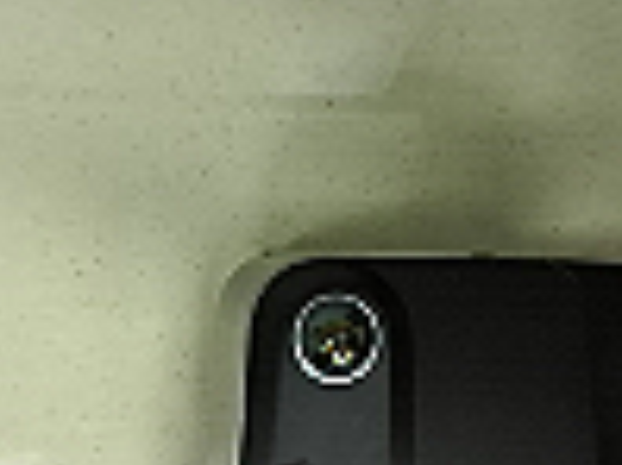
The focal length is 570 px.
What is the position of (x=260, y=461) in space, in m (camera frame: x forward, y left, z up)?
(0.323, 0.027, -0.128)

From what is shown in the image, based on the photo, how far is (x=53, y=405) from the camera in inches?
23.66

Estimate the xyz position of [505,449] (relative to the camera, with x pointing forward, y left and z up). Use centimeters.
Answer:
(33.5, -11.9, -13.4)

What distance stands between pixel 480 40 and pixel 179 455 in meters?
0.603

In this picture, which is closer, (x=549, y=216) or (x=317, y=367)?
(x=317, y=367)

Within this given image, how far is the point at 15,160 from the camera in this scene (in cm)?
64.5

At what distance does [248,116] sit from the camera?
26.37 inches

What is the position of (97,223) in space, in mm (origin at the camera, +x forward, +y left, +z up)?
(637, 220, 9)

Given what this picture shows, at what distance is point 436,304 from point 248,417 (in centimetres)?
13.2

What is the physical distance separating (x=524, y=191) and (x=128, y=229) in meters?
0.461

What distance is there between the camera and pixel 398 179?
2.201ft

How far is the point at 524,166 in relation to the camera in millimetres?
692

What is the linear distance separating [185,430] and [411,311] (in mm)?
347

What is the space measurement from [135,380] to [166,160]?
0.235 metres

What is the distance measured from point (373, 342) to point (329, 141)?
0.378 metres

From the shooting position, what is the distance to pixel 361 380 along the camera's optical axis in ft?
1.104

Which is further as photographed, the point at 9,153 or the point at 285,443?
the point at 9,153

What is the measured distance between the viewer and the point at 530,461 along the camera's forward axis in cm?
33.4

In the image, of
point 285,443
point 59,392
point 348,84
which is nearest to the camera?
point 285,443

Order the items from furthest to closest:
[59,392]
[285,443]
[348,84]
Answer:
1. [348,84]
2. [59,392]
3. [285,443]

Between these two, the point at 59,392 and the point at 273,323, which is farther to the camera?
the point at 59,392

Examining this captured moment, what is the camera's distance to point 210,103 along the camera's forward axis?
67.0 centimetres

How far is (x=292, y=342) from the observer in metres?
0.336
